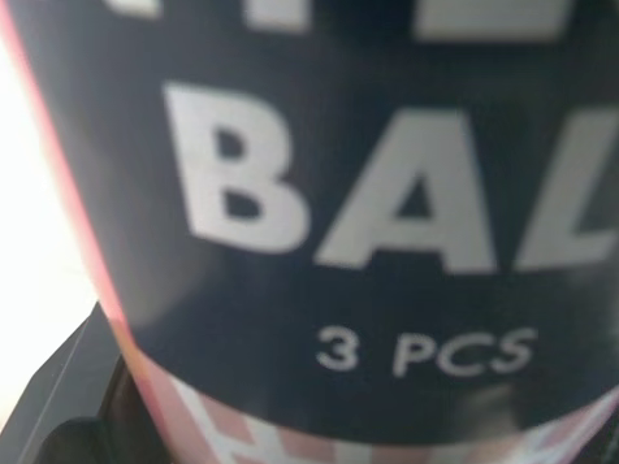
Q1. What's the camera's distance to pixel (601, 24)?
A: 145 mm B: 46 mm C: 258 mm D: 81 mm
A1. B: 46 mm

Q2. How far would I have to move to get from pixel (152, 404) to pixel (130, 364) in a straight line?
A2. 6 mm

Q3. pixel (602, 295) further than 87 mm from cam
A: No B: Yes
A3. A: No

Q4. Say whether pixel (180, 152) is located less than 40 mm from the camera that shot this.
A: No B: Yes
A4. A: No

